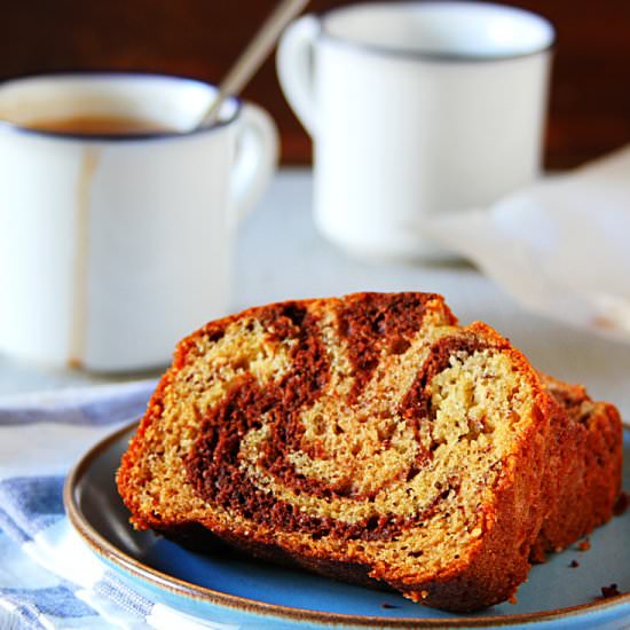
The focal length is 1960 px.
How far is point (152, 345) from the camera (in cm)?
59.3
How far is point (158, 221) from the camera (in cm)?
58.5
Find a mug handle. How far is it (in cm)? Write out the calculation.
Location: (252, 159)
Opposite edges: (234, 226), (260, 108)
Size in pixels = √((260 − 234)² + (226 − 108)²) = 121 px
Actual size ≈ 4.0 cm
Depth = focal length × actual size ÷ size in pixels = 1960 × 4.0 ÷ 121 = 64.8 cm
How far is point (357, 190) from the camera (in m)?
0.694
